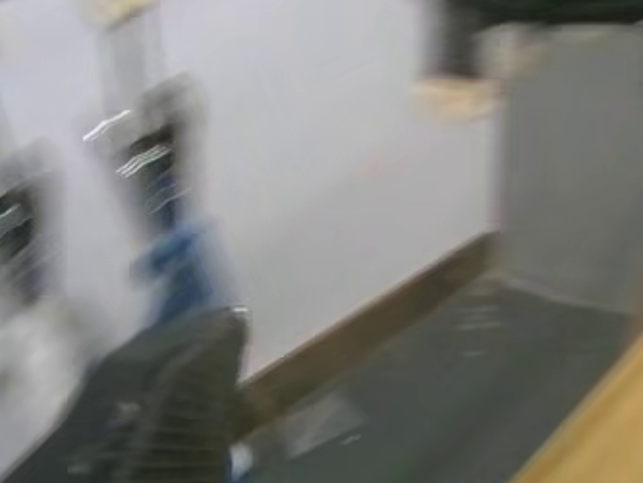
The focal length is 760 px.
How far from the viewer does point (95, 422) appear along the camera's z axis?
0.073 meters

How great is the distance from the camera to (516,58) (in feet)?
0.621

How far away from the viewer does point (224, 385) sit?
9.3 centimetres

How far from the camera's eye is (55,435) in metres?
0.073
